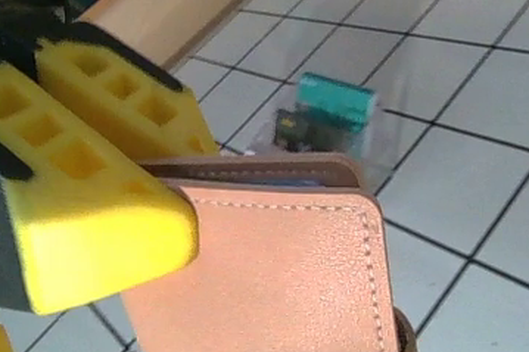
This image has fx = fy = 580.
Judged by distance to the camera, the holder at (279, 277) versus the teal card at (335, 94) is closer.
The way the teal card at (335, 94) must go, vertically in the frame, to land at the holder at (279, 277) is down.
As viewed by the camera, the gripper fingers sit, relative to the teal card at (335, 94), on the left.
